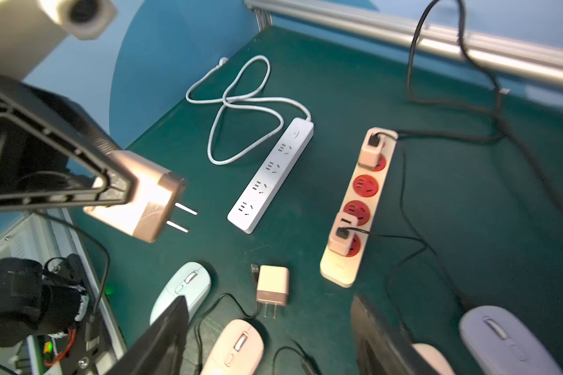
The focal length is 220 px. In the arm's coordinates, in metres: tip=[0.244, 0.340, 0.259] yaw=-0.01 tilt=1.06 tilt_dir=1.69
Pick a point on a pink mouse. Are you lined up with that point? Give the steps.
Pink mouse: at (235, 357)
Spot straight below the gripper: (305, 334)
Offset right in the picture ≈ -0.086 m
Offset up in the picture ≈ -0.023 m
Picture right, in the arm's axes = (cos(yaw), sin(yaw)) = (cos(-0.01), sin(-0.01)) = (1.000, -0.010)
Picture up, in the arm's axes = (-sin(yaw), cos(yaw)) = (0.010, 1.000)
Move = offset right · picture right + offset up · picture up = -0.086 · (1.000, -0.010) + (-0.023) · (0.010, 1.000) = (-0.086, -0.022) m
New position = tip + move = (0.244, 0.340) + (-0.086, -0.022) = (0.158, 0.318) m
Length of the move = √((-0.086)² + (-0.022)²) = 0.089 m
Lined up (within 0.02 m)? 0.089 ≥ 0.02, so no
